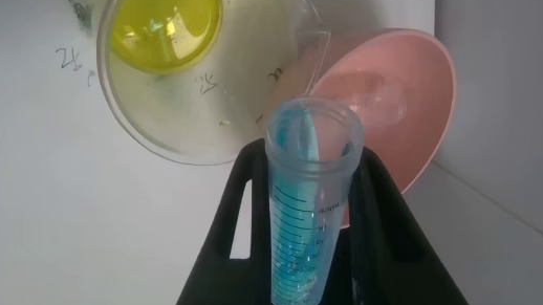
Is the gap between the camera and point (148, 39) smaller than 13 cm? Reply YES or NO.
NO
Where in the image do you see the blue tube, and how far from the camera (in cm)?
(305, 202), 11.3 cm
